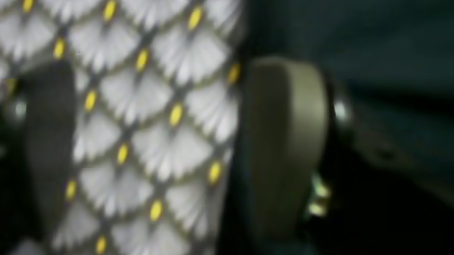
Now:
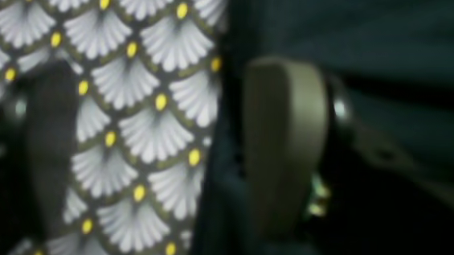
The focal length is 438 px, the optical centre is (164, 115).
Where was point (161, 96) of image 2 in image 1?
[175, 109]
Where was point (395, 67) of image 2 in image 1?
[423, 76]
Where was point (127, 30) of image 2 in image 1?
[135, 40]
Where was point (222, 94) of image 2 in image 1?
[241, 105]
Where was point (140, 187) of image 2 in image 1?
[156, 205]
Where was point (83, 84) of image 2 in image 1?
[91, 95]
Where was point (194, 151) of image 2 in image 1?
[214, 167]
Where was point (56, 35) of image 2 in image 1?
[59, 46]
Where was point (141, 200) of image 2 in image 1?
[157, 219]
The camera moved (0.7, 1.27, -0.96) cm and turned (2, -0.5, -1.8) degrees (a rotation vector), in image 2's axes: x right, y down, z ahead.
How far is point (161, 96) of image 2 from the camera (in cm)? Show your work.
Same point in image 1: (175, 109)
Lens distortion: small
Corrected for the turn = (175, 109) rotated by (-2, 0.5, 1.8) degrees = (179, 125)
Parallax in y = 125 - 96 = 29 px
Pixels from centre = 125 - 115 = 10 px
Depth = (focal length × move down - pixels from centre × move ahead) / parallax = (438 × 1.27 - 10 × (-0.96)) / 29 = (556.26 - (-9.6)) / 29 = 565.86 / 29 = 19.5 cm
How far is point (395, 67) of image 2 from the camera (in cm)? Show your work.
Same point in image 1: (423, 76)
Lens distortion: small
Corrected for the turn = (423, 76) rotated by (-2, 0.5, 1.8) degrees = (428, 99)
Parallax in x = 428 - 395 = 33 px
Pixels from centre = 428 - 164 = 264 px
Depth = (focal length × move right - pixels from centre × move ahead) / parallax = (438 × 0.7 - 264 × (-0.96)) / 33 = (306.6 - (-253.44)) / 33 = 560.04 / 33 = 17.0 cm
